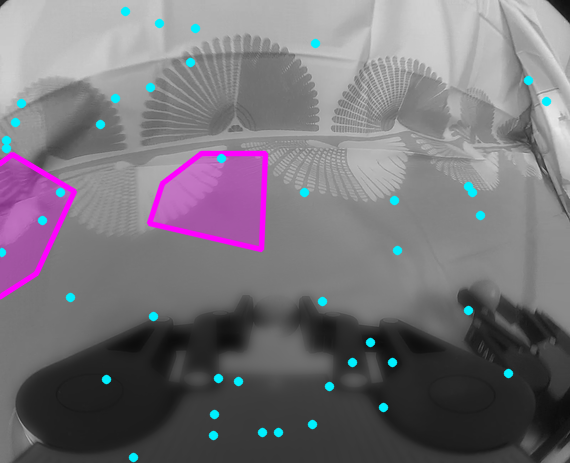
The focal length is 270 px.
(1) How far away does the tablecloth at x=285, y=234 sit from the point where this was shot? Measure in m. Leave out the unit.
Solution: 0.290
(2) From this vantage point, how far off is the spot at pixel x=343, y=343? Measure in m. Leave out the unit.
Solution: 0.080
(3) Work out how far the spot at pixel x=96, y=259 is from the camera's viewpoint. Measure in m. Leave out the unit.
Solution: 0.247
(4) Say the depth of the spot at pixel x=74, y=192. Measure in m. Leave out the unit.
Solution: 0.279
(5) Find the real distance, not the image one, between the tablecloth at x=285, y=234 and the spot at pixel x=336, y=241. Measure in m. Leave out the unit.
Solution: 0.057
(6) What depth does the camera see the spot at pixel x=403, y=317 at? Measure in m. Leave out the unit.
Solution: 0.243
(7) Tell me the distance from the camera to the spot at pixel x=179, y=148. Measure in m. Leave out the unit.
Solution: 0.345
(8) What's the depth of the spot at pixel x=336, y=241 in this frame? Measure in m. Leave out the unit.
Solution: 0.289
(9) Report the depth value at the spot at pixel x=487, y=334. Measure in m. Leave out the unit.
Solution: 0.150
